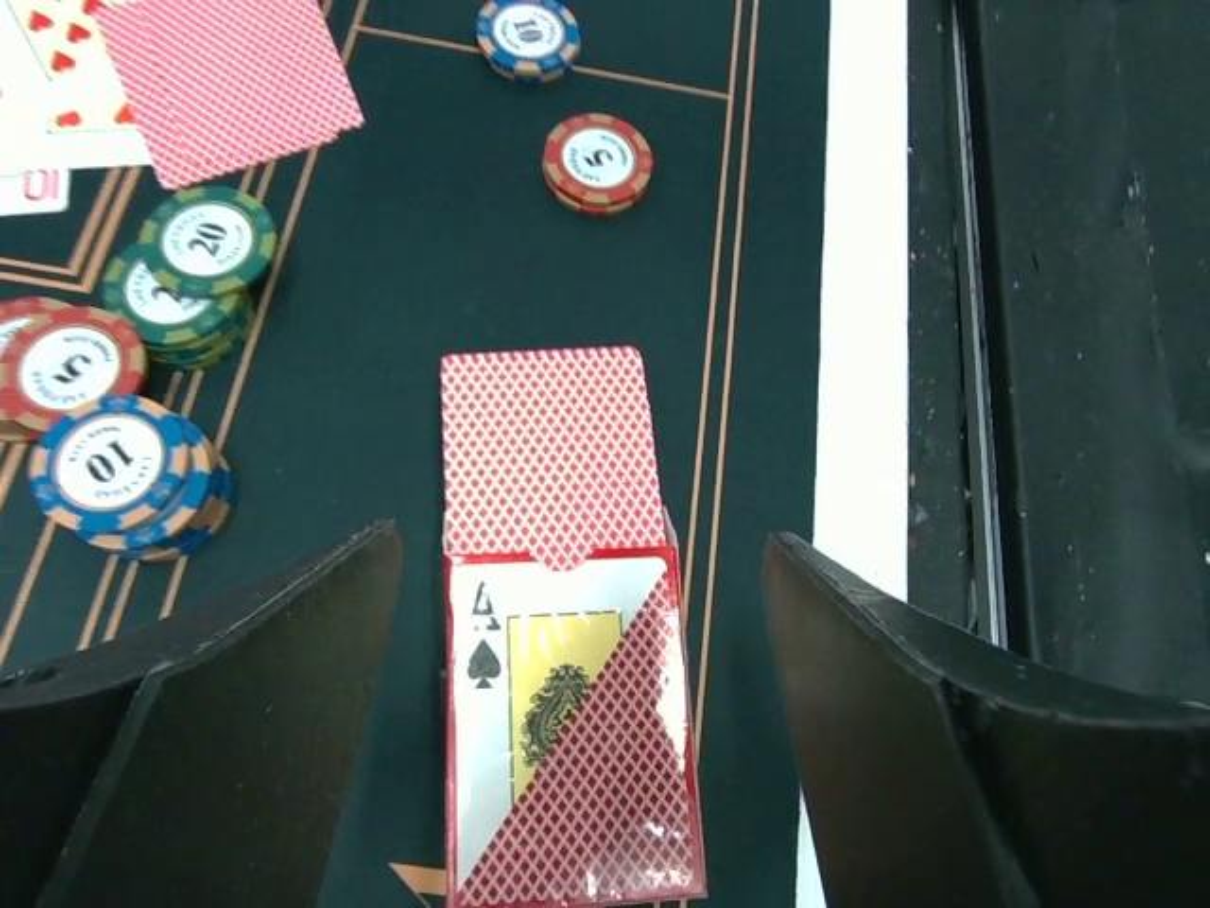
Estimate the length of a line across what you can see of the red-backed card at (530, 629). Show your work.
Actual size ≈ 6.3 cm
Opposite edges: (448, 633), (678, 622)
Apparent size = sqrt((678 - 448)^2 + (633 - 622)^2) = 230 px
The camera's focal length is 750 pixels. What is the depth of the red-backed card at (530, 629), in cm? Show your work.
Depth = focal length * actual size / apparent size = 750 * 6.3 / 230 = 20.5 cm
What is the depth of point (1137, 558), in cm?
25.3
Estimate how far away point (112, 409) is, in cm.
20.6
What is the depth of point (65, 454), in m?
0.200
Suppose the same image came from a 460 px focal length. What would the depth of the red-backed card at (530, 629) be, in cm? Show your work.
Depth = focal length * actual size / apparent size = 460 * 6.3 / 230 = 12.6 cm
